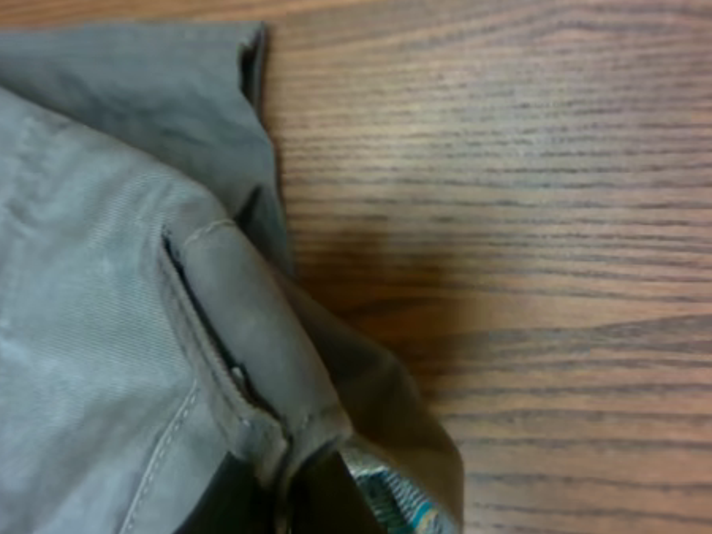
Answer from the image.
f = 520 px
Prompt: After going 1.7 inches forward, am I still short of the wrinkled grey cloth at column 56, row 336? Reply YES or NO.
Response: YES

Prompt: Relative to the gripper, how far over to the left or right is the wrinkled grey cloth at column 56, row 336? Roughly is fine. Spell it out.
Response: left by three inches

